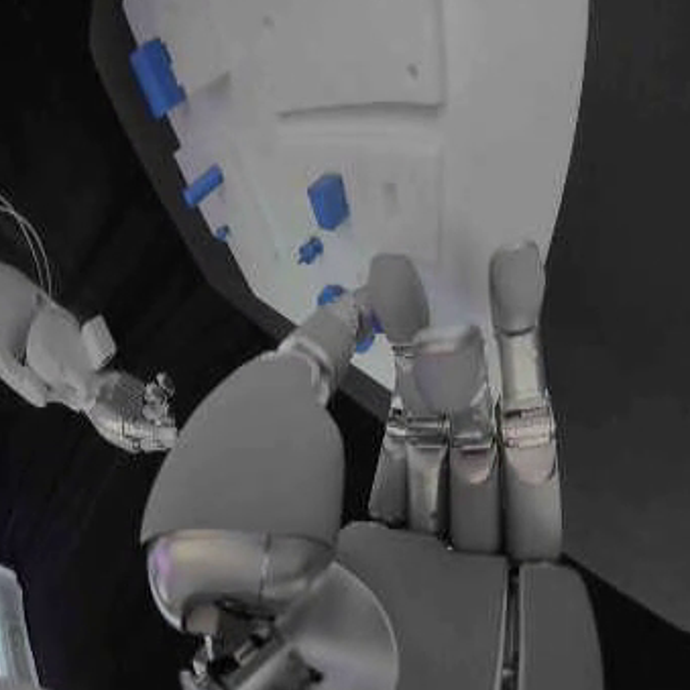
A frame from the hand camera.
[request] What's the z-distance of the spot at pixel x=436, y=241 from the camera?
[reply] I'd say 13.8 cm.
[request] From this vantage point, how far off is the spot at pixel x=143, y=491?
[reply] Depth: 79.3 cm.
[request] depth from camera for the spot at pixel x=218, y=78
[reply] Roughly 16.1 cm from the viewpoint.
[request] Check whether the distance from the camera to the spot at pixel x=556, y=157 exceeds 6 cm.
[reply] yes
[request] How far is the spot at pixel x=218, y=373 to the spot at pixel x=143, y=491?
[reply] Best guess: 45.2 cm.
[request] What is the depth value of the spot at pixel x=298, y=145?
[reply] About 16.4 cm from the camera.
